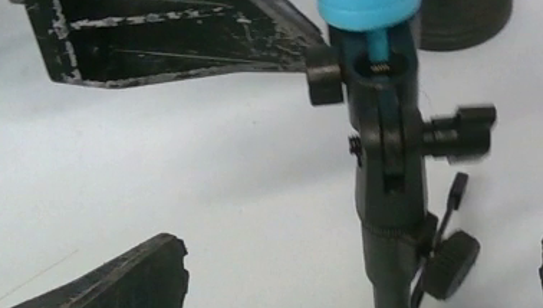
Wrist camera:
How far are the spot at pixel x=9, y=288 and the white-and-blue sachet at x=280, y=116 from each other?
The camera can't see the white-and-blue sachet from here.

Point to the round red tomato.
I don't see any round red tomato in this image.

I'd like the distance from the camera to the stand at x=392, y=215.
The camera is 6.6 inches from the stand at x=392, y=215.

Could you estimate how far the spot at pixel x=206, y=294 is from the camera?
Maybe 13.7 inches.

